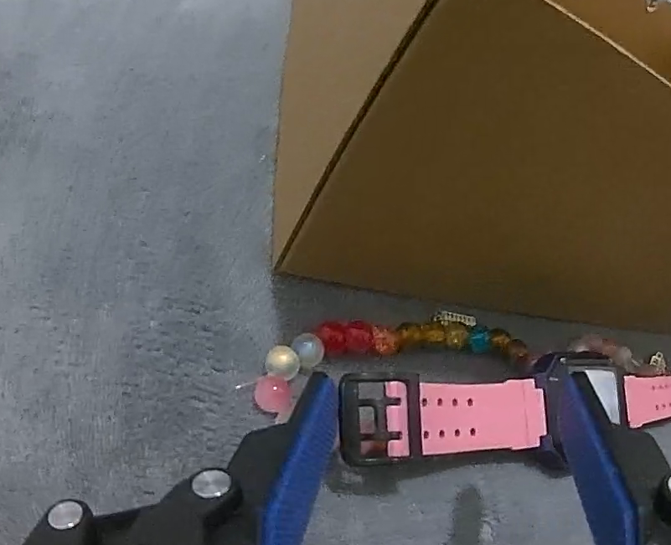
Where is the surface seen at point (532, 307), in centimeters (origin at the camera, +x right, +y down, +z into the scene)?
(7.9, 1.5, 19.6)

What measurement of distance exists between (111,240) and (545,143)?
0.128 metres

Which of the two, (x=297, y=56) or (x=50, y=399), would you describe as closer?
(x=50, y=399)

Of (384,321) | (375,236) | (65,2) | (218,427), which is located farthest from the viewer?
(65,2)

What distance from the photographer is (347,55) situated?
0.446 feet

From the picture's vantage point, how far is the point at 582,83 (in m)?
0.103

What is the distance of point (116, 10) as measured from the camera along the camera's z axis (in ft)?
0.686

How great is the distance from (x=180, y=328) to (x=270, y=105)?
0.113m

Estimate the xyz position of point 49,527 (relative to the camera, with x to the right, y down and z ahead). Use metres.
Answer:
(-0.048, 0.040, 0.066)

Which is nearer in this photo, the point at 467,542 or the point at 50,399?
the point at 50,399

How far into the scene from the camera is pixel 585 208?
143 mm

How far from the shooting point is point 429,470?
0.146 m

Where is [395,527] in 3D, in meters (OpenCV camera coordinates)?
(0.014, 0.072, 0.132)

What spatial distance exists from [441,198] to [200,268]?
7.6 cm

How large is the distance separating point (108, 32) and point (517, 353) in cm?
22.1

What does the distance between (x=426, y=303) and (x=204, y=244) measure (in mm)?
81

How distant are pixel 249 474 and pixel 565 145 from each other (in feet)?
0.350

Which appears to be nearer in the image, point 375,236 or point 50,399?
point 50,399

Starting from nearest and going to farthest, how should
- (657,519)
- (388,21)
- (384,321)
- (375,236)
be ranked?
(657,519)
(388,21)
(375,236)
(384,321)

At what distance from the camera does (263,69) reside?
22.5cm

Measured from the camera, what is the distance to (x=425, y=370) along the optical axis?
0.169m

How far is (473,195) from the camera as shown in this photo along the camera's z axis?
0.451 ft

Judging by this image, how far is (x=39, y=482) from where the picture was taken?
0.337 ft
